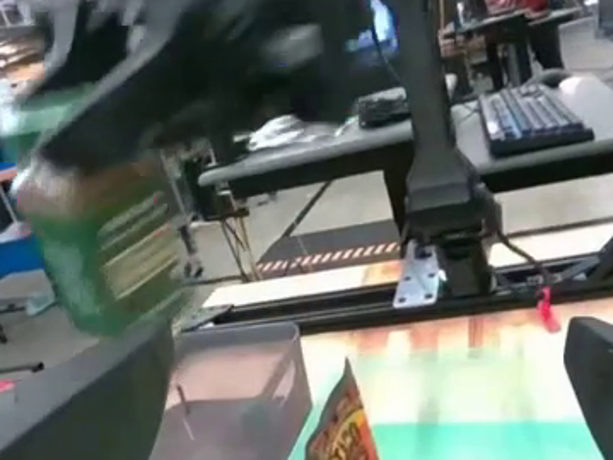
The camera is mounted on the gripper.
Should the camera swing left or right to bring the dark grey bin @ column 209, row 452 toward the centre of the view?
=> left
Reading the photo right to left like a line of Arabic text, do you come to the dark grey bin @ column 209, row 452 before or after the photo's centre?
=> after
